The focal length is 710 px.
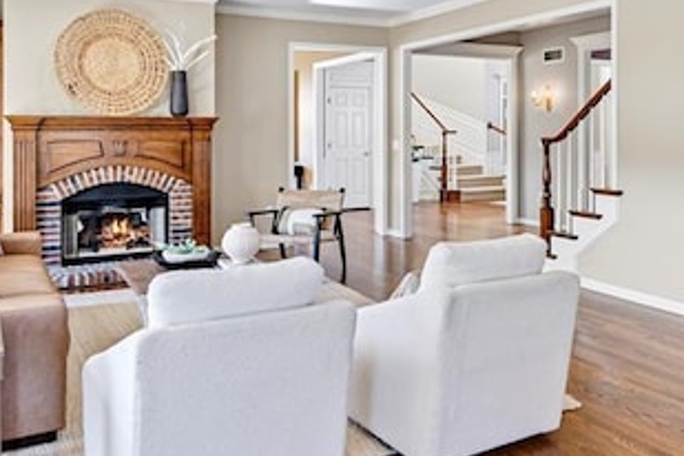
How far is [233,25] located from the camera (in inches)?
292

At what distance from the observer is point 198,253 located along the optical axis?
475 centimetres

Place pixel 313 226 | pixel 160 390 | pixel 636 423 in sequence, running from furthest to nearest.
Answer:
pixel 313 226
pixel 636 423
pixel 160 390

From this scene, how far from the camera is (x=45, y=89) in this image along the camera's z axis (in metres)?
6.29

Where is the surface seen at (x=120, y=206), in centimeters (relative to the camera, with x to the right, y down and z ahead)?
(-206, -22, 678)

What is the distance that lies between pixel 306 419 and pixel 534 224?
6.90m

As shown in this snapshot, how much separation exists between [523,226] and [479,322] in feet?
21.0

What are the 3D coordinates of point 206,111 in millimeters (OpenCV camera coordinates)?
(-1310, -1151, 6904)

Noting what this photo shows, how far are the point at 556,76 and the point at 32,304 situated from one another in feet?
23.8

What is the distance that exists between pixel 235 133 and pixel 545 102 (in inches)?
155

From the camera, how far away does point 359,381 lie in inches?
120

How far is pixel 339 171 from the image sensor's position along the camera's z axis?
10.8 metres

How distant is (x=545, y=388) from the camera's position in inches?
115

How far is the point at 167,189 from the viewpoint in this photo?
22.3ft

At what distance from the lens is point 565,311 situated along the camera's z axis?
9.26 feet

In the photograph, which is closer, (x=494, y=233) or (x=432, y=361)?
(x=432, y=361)

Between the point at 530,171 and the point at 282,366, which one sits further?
the point at 530,171

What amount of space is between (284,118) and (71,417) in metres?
4.96

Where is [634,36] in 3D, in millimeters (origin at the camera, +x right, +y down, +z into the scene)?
(2147, -1403, 4941)

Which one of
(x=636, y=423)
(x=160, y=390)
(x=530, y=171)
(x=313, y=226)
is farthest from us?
(x=530, y=171)

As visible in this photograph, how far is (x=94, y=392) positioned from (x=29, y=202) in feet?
13.8

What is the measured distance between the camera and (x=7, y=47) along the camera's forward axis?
614 cm

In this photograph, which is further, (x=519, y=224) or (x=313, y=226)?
(x=519, y=224)
